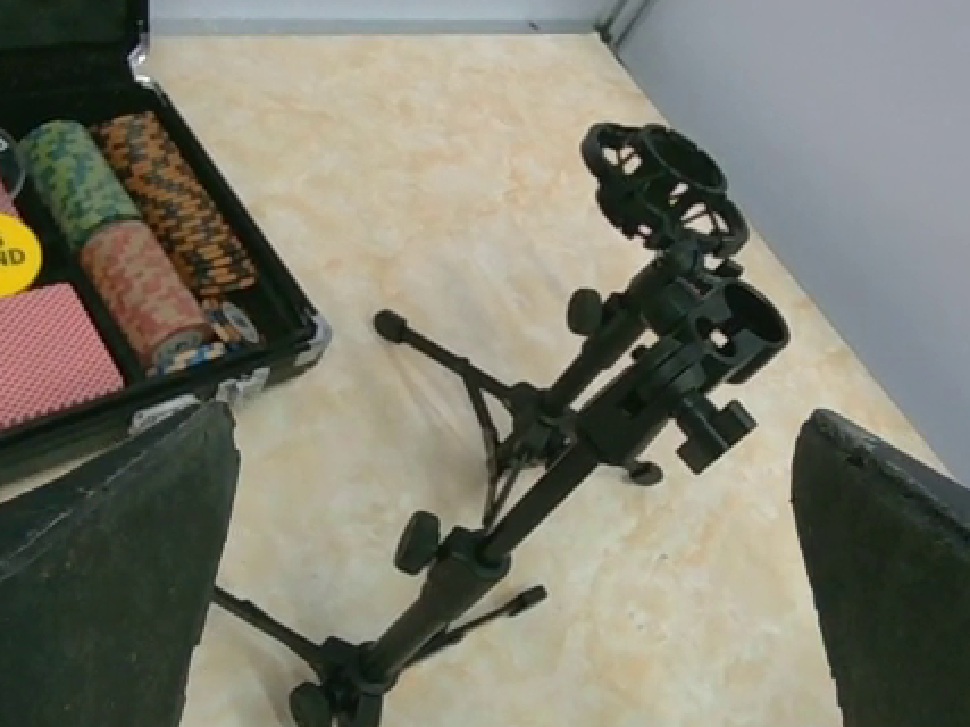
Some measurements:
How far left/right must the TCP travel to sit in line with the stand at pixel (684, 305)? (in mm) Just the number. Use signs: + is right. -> 53
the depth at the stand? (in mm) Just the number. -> 288
